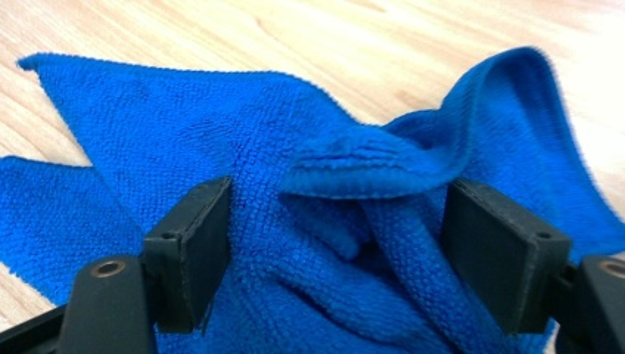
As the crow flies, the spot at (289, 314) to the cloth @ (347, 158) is 44 mm.
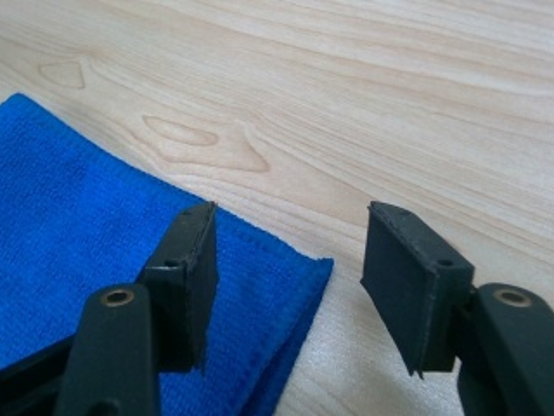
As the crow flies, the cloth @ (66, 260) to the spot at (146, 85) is 87 mm.
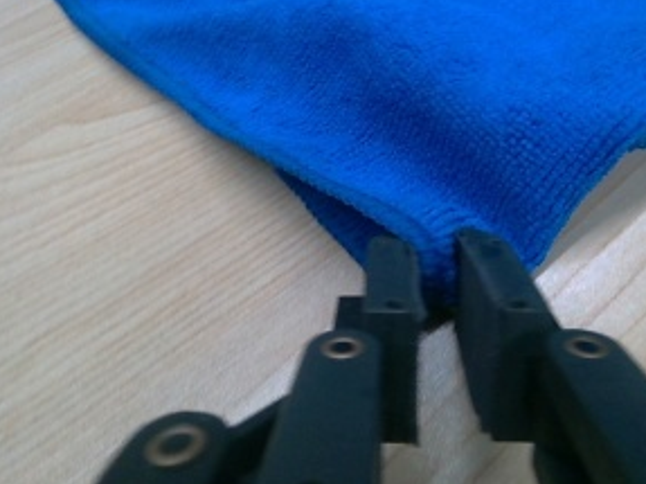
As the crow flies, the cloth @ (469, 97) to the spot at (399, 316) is 62 mm.
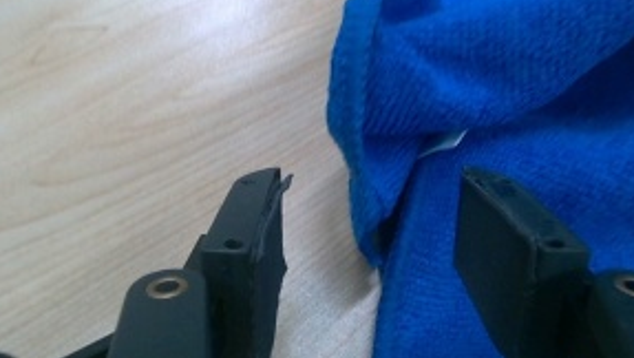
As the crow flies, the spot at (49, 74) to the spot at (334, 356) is 143 mm.
